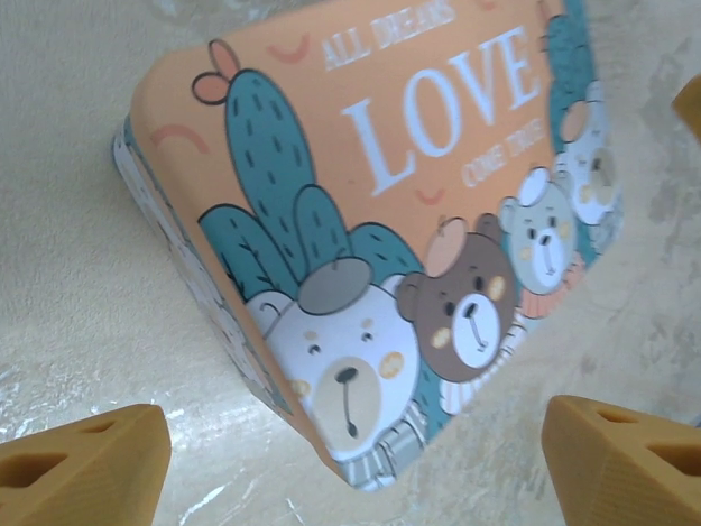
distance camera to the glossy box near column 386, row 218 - 4.9 in.
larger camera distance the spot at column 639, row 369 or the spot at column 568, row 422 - The spot at column 639, row 369.
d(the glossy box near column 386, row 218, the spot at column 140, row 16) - 4.4 in.
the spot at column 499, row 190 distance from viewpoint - 6.0 in.
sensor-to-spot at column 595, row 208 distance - 7.4 in.
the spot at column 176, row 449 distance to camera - 6.6 in.
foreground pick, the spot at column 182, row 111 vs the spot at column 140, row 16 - The spot at column 182, row 111.
